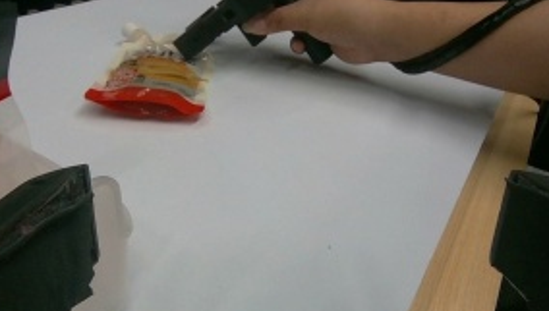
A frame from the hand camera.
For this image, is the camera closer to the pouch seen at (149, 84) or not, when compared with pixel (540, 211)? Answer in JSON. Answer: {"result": false}
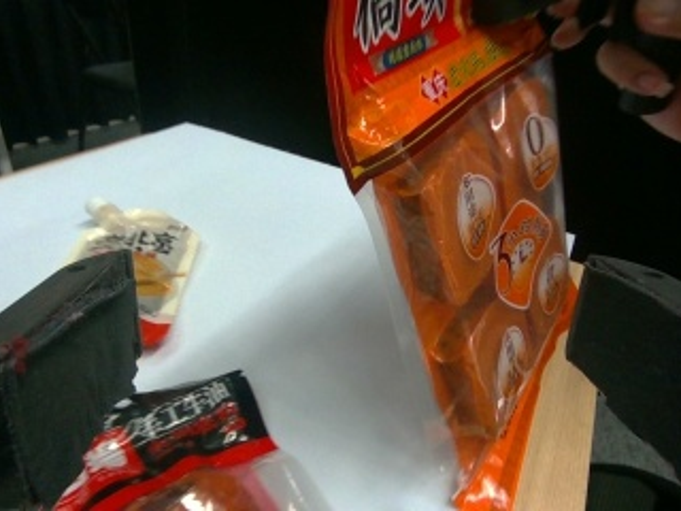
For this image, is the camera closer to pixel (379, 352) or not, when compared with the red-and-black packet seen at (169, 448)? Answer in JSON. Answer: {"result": false}
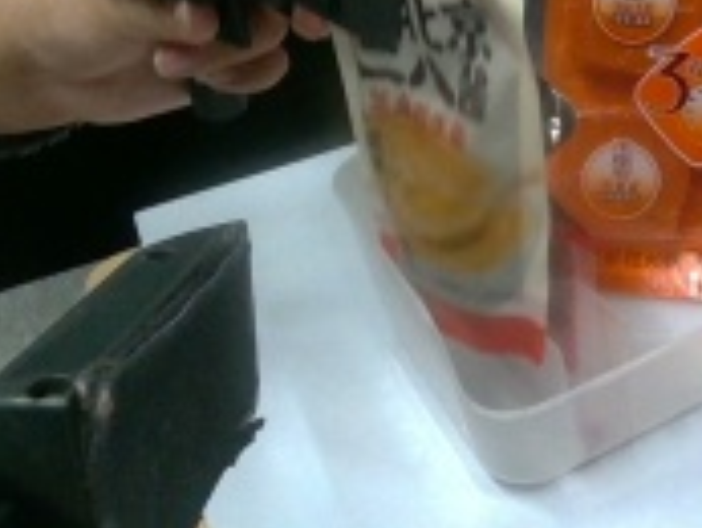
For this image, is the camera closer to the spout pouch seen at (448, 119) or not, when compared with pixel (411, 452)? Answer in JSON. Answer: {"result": true}
